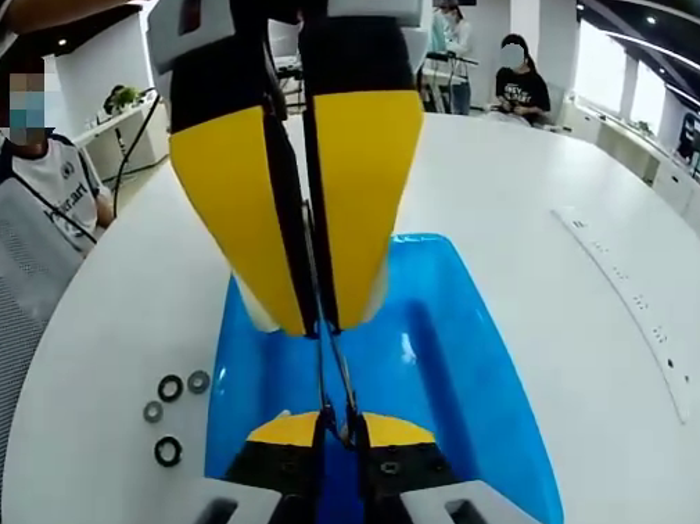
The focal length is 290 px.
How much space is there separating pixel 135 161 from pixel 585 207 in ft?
12.337

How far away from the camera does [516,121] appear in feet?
5.051

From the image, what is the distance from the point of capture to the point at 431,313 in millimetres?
175

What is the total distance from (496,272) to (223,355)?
0.675 ft

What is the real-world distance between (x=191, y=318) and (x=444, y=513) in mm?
197

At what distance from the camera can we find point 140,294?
0.665 feet

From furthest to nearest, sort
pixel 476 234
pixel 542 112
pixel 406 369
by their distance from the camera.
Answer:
1. pixel 542 112
2. pixel 476 234
3. pixel 406 369

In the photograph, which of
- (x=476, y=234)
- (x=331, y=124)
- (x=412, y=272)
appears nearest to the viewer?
(x=331, y=124)

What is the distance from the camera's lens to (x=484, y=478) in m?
0.099

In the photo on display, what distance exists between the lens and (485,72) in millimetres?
2872

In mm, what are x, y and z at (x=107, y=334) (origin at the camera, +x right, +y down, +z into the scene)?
(-194, 54, 169)

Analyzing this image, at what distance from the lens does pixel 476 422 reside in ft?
0.379

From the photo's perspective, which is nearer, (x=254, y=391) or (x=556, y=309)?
(x=254, y=391)

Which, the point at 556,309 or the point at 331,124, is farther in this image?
the point at 556,309

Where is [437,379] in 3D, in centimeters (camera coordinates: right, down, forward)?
(4.9, 6.4, 14.8)

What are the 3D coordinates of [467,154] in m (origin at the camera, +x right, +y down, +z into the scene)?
(0.186, -0.172, 0.417)

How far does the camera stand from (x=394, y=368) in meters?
0.155

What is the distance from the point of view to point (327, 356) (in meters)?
0.161

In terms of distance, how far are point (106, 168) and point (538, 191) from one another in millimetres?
4069

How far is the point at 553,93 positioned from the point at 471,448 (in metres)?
2.404

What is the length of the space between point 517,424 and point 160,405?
0.188 meters

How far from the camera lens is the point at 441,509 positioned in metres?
0.044
